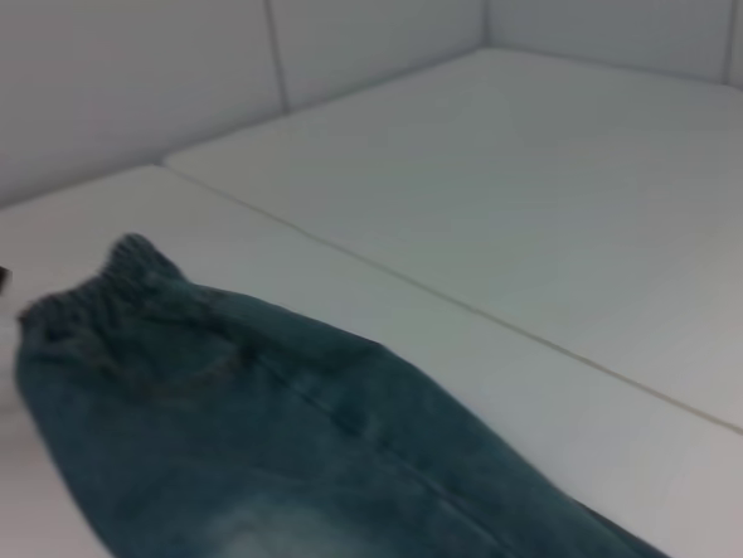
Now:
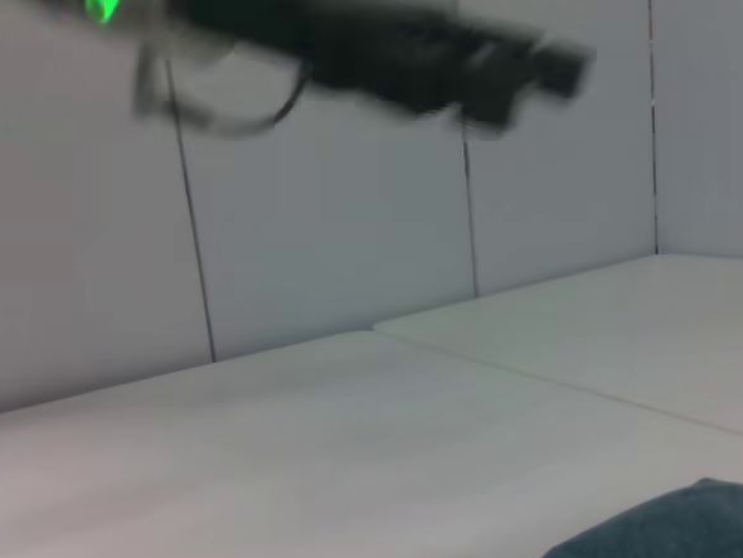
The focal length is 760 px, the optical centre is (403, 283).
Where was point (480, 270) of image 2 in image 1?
[287, 81]
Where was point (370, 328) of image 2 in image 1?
[159, 159]
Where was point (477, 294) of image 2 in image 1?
[287, 109]
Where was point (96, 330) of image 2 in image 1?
out of view
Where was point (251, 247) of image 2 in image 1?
out of view
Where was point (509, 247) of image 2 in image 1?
[319, 52]
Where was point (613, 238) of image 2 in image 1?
[439, 33]
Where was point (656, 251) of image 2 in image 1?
[486, 42]
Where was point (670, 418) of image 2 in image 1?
[443, 303]
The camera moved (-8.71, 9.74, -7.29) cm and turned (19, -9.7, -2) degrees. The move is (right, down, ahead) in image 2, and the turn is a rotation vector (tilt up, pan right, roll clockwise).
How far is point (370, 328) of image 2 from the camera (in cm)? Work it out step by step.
Match in image 1: (159, 159)
Lens distortion: small
Corrected for the turn = (159, 159) rotated by (-19, 9.7, 2) degrees = (296, 408)
Parallax in y = 408 − 328 = 80 px
Pixels from centre = 408 − 283 = 125 px
Depth = (focal length × move down − pixels from centre × move ahead) ÷ parallax = (760 × 9.74 − 125 × (-7.29)) ÷ 80 = (7402.4 − (-911.25)) ÷ 80 = 8313.65 ÷ 80 = 103.9 cm
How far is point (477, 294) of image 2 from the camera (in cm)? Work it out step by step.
Match in image 1: (287, 109)
Lens distortion: small
Corrected for the turn = (287, 109) rotated by (-19, 9.7, 2) degrees = (420, 364)
Parallax in y = 364 − 294 = 70 px
Pixels from centre = 364 − 283 = 81 px
Depth = (focal length × move down − pixels from centre × move ahead) ÷ parallax = (760 × 9.74 − 81 × (-7.29)) ÷ 70 = (7402.4 − (-590.49)) ÷ 70 = 7992.89 ÷ 70 = 114.2 cm
